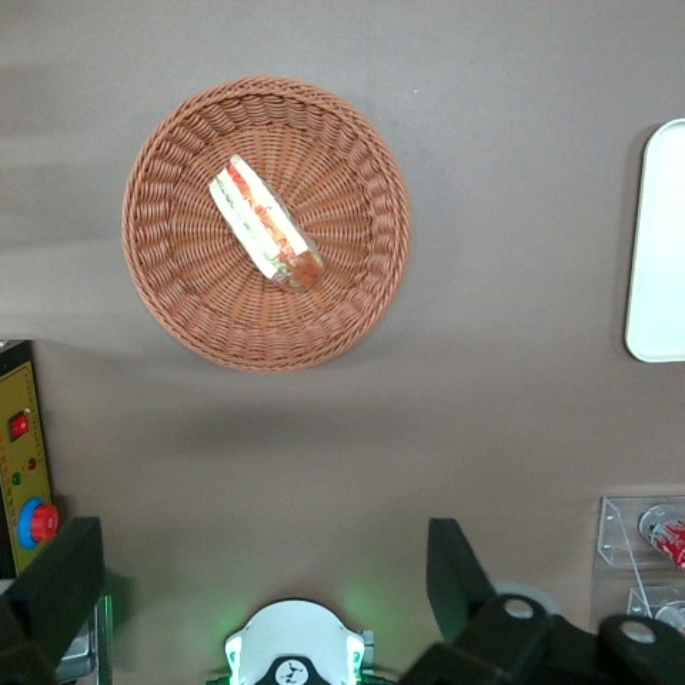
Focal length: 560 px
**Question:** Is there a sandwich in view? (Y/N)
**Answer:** Y

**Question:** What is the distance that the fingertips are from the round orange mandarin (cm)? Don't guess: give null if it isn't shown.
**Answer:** null

